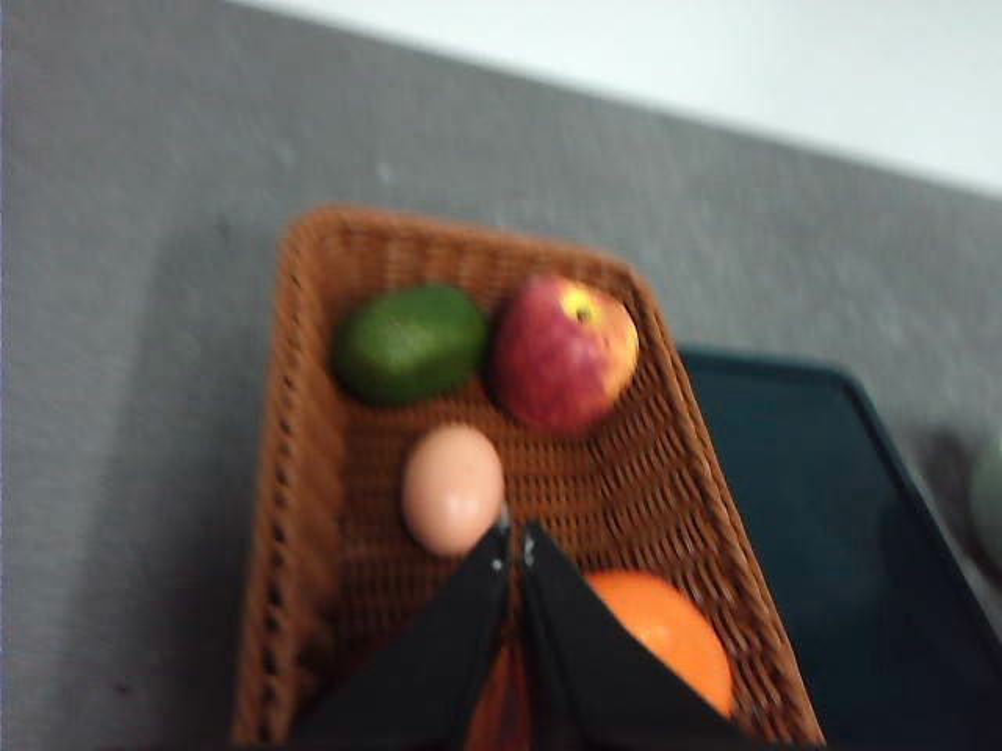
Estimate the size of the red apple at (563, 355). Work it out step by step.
True span: about 7.6 cm
Opposite edges: (537, 428), (588, 286)
Span in pixels = sqrt((588 - 537)^2 + (428 - 286)^2) = 151 px
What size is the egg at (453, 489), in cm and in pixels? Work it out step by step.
True span: about 5.6 cm
Opposite edges: (453, 424), (453, 554)
Span in pixels = 554 - 424 = 130 px
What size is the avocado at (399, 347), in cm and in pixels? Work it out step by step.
True span: about 7.5 cm
Opposite edges: (334, 368), (485, 320)
Span in pixels = sqrt((485 - 334)^2 + (368 - 320)^2) = 158 px
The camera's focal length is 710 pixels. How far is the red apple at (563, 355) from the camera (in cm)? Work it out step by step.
Depth = focal length * true span / span in pixels = 710 * 7.6 / 151 = 35.7 cm
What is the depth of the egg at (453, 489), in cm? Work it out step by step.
Depth = focal length * true span / span in pixels = 710 * 5.6 / 130 = 30.6 cm
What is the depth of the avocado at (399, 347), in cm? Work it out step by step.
Depth = focal length * true span / span in pixels = 710 * 7.5 / 158 = 33.7 cm
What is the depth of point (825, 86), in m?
0.72
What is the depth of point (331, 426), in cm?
31.1
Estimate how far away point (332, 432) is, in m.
0.31
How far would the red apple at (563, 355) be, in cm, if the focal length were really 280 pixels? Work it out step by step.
Depth = focal length * true span / span in pixels = 280 * 7.6 / 151 = 14.1 cm
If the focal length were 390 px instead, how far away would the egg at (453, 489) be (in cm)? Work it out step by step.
Depth = focal length * true span / span in pixels = 390 * 5.6 / 130 = 16.8 cm
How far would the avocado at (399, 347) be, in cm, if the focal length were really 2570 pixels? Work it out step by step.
Depth = focal length * true span / span in pixels = 2570 * 7.5 / 158 = 122.0 cm
